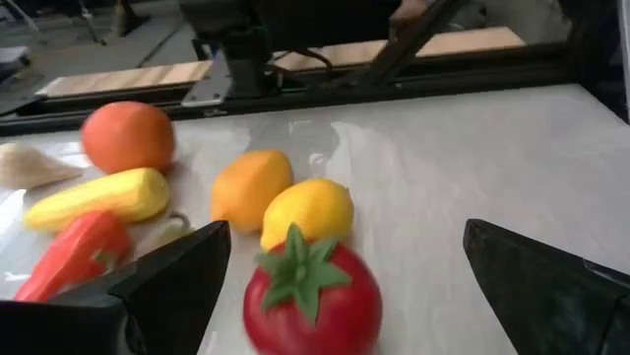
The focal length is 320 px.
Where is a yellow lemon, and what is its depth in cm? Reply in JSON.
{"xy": [307, 209], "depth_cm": 19.0}
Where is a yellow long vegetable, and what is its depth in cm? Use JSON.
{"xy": [99, 198], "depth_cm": 24.3}
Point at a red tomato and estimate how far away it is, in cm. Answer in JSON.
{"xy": [313, 297], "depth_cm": 13.2}
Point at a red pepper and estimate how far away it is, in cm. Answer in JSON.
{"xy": [74, 250], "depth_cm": 20.3}
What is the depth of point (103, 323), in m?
0.054
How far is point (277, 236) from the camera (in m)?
0.191
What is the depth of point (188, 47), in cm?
299.8
